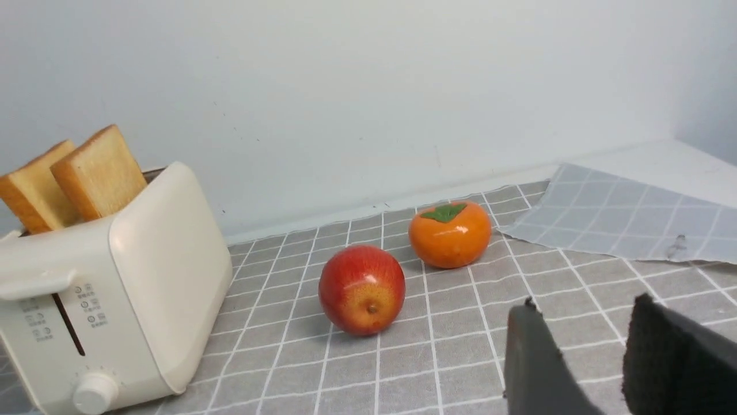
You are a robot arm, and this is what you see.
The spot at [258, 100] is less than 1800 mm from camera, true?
Yes.

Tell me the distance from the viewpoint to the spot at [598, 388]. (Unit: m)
About 0.358 m.

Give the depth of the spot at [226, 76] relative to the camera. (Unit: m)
About 0.714 m.

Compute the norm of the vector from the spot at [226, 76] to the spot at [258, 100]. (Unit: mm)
About 52 mm.

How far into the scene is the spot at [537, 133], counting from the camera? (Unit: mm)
About 750 mm.

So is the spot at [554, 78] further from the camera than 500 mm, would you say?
Yes.

